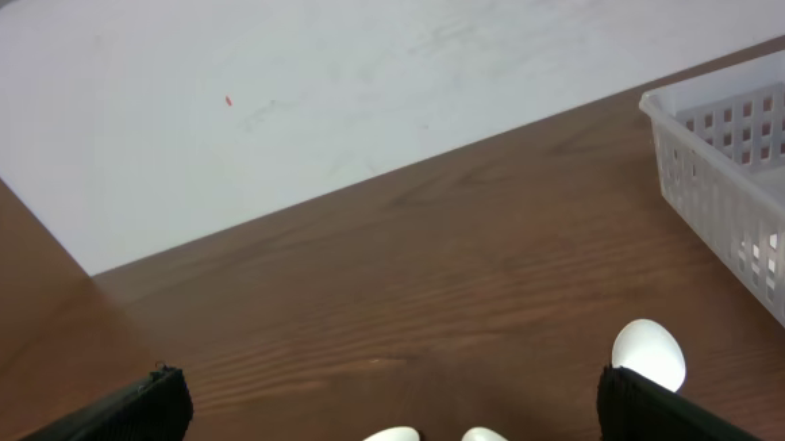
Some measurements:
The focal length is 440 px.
[request] I need to know whether the white basket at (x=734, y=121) is less than 910 mm from the hand's fingertips.
[reply] yes
